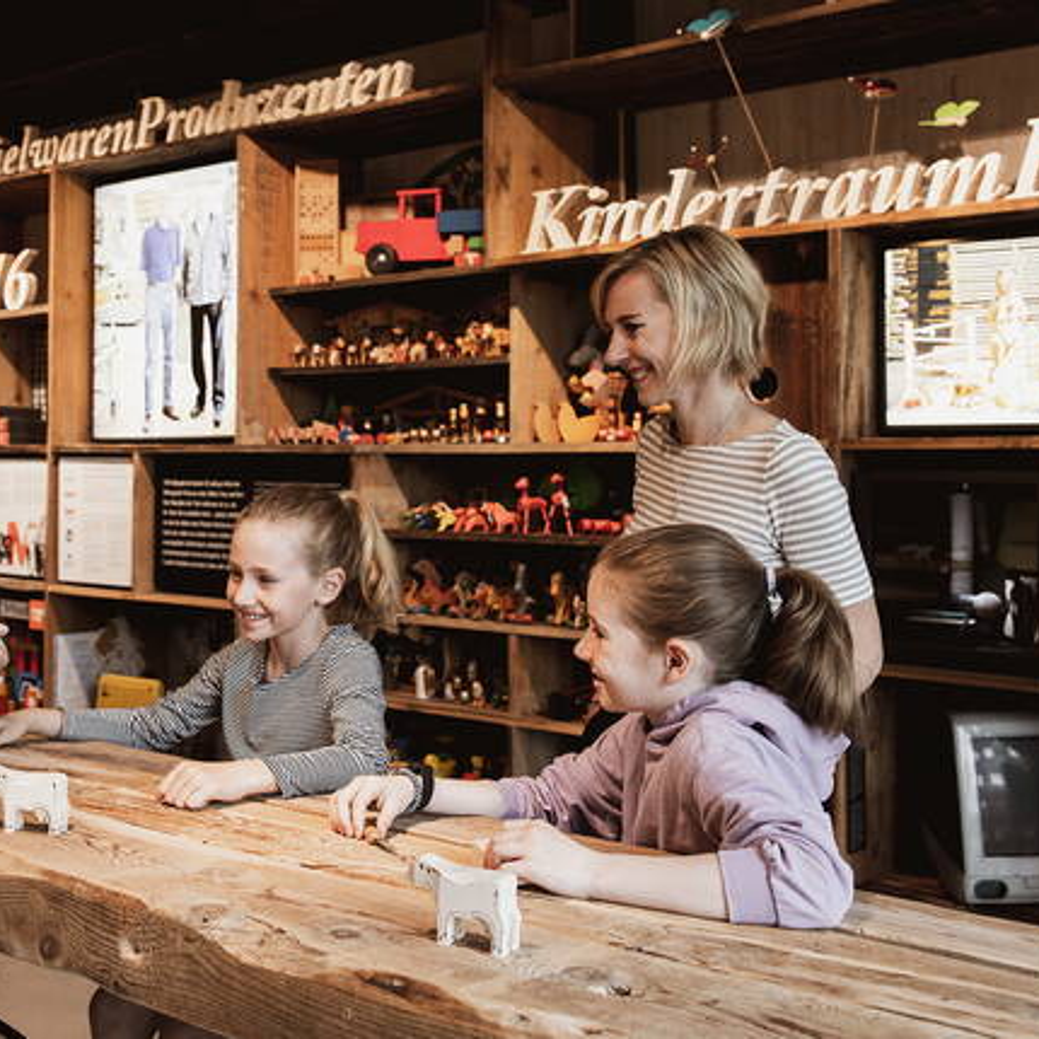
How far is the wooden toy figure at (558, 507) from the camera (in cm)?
394.9
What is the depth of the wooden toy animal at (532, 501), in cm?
398.9
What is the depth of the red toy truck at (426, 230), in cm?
422.7
